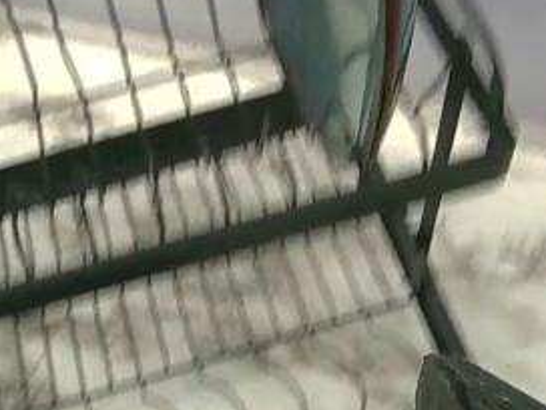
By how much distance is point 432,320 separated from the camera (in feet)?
1.44

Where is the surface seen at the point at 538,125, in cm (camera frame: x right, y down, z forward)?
(19.0, -5.6, 58.2)

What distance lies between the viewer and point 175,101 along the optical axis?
617 mm

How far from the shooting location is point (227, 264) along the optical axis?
535 millimetres

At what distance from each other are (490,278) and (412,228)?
0.259ft

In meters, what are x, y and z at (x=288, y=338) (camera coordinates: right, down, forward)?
(0.009, 0.084, 0.490)

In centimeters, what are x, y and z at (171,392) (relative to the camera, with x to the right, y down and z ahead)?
(-6.4, 11.8, 48.5)

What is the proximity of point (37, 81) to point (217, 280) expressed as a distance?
0.25 meters

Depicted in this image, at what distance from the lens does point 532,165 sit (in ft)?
1.87

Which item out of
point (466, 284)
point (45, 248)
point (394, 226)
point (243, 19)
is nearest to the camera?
point (394, 226)

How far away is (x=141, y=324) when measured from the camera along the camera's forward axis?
514 mm

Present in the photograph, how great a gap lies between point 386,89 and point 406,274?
271 mm

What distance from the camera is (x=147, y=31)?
0.66 m

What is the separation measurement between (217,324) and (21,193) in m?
0.15

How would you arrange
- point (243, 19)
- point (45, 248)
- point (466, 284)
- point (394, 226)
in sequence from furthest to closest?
point (243, 19), point (45, 248), point (466, 284), point (394, 226)

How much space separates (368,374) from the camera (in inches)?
18.98

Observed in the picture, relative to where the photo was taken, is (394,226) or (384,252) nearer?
(394,226)

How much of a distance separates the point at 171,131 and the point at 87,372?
0.17m

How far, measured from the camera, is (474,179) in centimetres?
26.7

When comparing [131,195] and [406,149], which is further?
[131,195]

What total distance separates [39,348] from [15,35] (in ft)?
1.00

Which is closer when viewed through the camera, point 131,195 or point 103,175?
point 103,175

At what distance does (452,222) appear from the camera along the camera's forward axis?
54.8 centimetres
